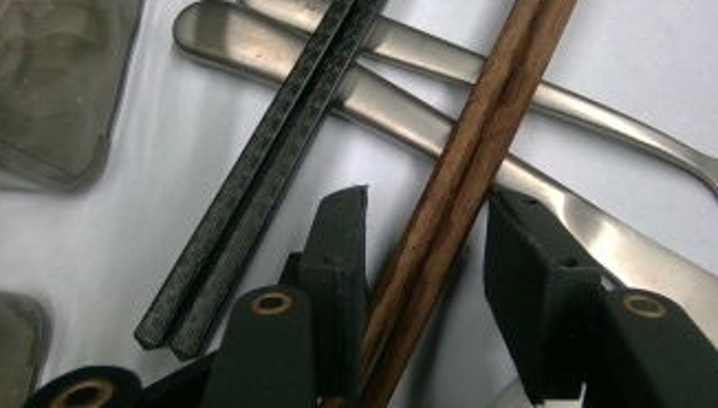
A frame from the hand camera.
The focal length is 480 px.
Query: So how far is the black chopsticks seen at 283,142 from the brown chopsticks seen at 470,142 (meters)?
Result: ~0.042 m
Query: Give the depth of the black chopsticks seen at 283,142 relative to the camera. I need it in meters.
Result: ~0.108 m
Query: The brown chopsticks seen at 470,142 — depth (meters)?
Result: ~0.107 m
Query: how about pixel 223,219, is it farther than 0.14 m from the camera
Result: no
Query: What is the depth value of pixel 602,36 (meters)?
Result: ~0.123 m
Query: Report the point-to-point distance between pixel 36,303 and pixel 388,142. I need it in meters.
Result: ~0.089 m
